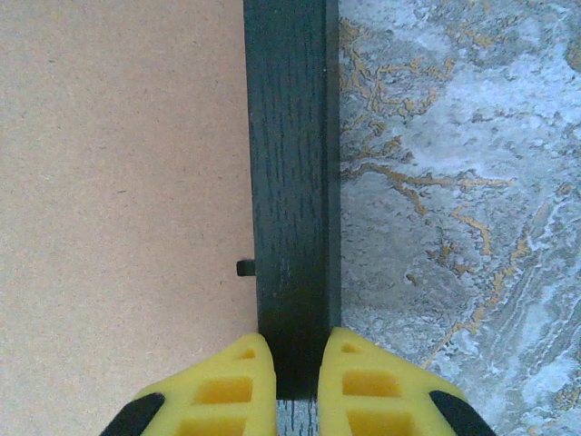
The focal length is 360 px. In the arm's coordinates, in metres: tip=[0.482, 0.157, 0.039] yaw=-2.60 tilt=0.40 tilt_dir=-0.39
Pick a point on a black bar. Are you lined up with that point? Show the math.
Black bar: at (291, 34)
Where the gripper would land: (295, 352)
Error right in the image ≈ 0.002 m
Error up in the image ≈ 0.078 m
Image right, in the arm's axes = (cos(yaw), sin(yaw)) = (cos(-2.60), sin(-2.60)) = (-0.857, -0.516)
Image up, in the arm's axes = (-sin(yaw), cos(yaw)) = (0.516, -0.857)
Move = error right · image right + error up · image up = 0.002 · (-0.857, -0.516) + 0.078 · (0.516, -0.857) = (0.039, -0.068) m
New position = tip + move = (0.482, 0.157) + (0.039, -0.068) = (0.521, 0.089) m
Length of the move = √(0.039² + (-0.068)²) = 0.078 m
Lined up (within 0.02 m)? 0.078 ≥ 0.02, so no
